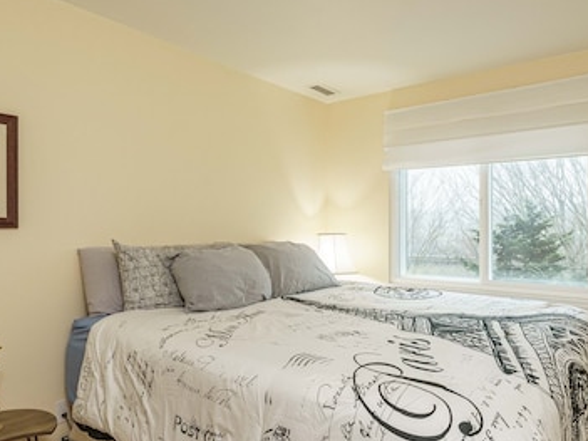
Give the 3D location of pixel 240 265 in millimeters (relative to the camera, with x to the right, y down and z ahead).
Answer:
(-298, 258, 2498)

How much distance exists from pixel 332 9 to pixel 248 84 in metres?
1.19

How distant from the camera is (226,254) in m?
2.55

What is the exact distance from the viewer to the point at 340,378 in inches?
50.8

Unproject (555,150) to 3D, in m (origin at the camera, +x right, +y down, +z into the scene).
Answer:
(1.76, -0.47, 2.98)

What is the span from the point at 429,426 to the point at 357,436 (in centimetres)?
19

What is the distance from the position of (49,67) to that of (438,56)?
2.33 metres

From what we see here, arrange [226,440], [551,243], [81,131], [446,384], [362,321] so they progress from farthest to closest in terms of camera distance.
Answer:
[551,243] > [81,131] > [362,321] > [226,440] > [446,384]

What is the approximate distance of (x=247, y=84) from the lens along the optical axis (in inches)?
135

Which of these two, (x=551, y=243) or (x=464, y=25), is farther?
(x=551, y=243)

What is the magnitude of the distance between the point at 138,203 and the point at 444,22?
204cm

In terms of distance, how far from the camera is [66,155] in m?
2.35

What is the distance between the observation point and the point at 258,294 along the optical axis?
2.49 metres

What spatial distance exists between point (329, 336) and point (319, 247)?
223 cm

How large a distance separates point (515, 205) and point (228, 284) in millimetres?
2204

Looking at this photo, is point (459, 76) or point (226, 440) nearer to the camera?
point (226, 440)

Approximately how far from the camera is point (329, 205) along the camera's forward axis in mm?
4170

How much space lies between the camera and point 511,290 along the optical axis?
317cm

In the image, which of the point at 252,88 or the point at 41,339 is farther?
the point at 252,88

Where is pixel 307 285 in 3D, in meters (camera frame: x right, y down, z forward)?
(0.09, 0.43, 2.85)

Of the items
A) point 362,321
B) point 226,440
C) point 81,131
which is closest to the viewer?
point 226,440

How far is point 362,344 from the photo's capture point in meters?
1.59

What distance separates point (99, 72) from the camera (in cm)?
250
